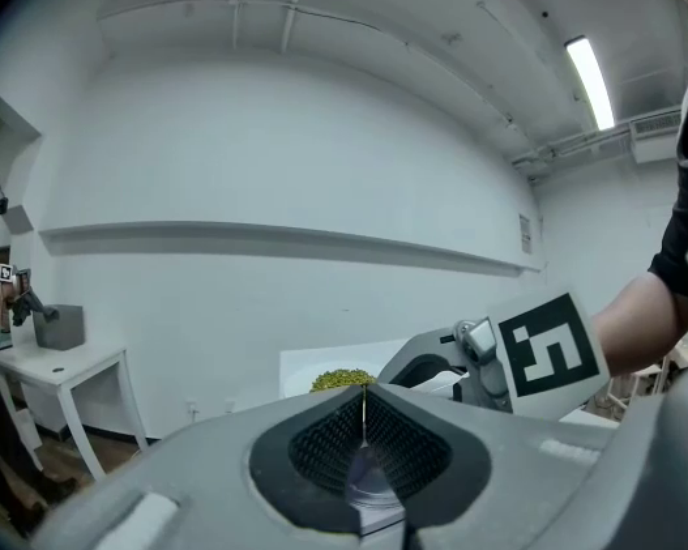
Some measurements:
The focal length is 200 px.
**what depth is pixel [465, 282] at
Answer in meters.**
1.76 meters, roughly.

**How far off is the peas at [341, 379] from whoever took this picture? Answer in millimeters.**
Roughly 248 millimeters.

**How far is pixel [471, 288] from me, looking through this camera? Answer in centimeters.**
Somewhere near 179 centimeters.

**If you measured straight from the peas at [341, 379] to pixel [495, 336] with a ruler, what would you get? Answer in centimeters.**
I get 20 centimeters.

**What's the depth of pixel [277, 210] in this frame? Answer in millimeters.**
Close to 1114 millimeters.

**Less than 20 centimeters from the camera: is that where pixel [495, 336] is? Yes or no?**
Yes

